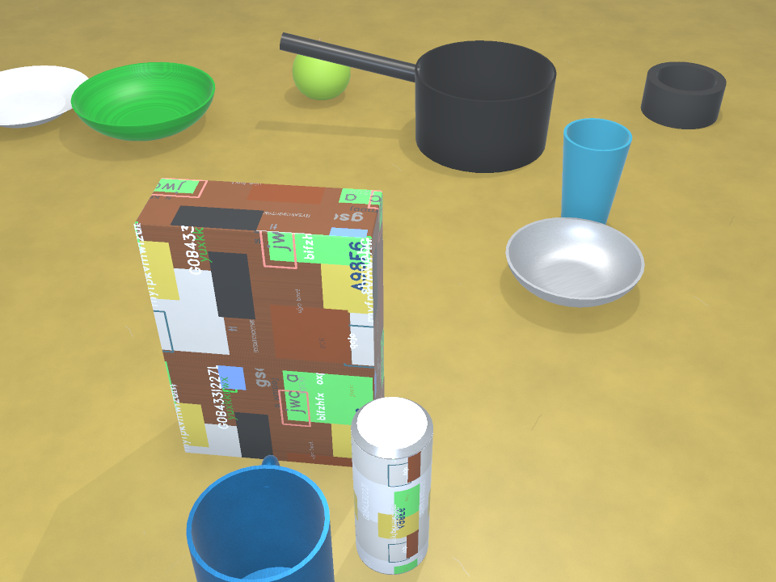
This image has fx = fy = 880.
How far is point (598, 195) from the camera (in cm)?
91.2
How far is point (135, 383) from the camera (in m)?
0.777
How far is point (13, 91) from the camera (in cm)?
121.1
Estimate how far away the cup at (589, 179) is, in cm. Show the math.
Real size ~ 10.6 cm
Endpoints: (583, 218), (600, 119)
Apparent size = sqrt((600 - 583)**2 + (218 - 119)**2) = 100 px
Distance from the camera = focal length * real size / apparent size = 880 * 10.6 / 100 = 93.3 cm
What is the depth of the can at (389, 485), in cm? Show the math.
Real size ~ 5.1 cm
Endpoints: (353, 485), (430, 485)
Apparent size = 430 - 353 = 77 px
Distance from the camera = focal length * real size / apparent size = 880 * 5.1 / 77 = 58.3 cm
